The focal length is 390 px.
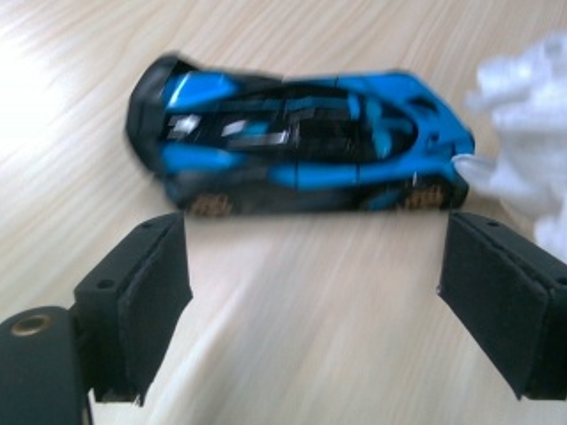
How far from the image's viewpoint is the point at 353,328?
0.476 feet

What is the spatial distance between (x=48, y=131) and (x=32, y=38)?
2.97 inches

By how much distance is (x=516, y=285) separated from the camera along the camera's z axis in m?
0.067

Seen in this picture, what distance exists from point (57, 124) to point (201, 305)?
0.117m

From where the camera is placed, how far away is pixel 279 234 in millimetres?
163

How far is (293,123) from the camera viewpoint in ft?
0.497

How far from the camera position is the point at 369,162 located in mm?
156

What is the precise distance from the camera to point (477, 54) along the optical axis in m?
0.241

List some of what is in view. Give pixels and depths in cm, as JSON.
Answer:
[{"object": "glossy blue-and-black toy car", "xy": [302, 140], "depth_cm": 15.0}]

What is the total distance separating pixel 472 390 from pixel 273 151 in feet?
0.371

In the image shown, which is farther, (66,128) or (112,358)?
(66,128)

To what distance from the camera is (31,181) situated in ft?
0.545

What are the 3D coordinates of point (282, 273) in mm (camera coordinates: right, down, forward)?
(0, 24, 154)

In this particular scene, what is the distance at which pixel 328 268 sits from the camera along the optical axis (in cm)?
15.7

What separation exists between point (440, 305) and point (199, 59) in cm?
17.7

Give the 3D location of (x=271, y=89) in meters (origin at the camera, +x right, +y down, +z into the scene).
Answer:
(-0.005, -0.052, 0.161)

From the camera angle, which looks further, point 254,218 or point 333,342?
point 254,218

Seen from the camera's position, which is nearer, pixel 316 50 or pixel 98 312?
pixel 98 312
